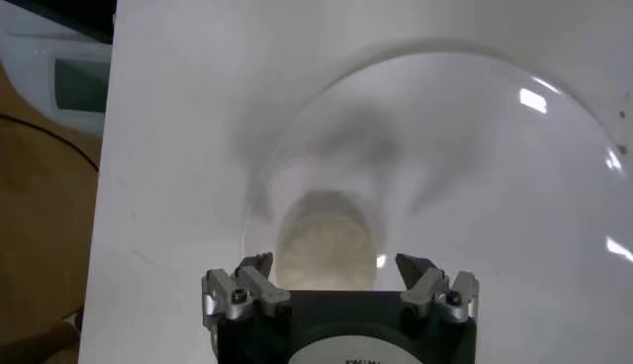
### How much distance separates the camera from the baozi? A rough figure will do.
27 cm

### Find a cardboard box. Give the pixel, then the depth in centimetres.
Cardboard box not visible

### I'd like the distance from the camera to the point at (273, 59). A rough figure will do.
28 cm

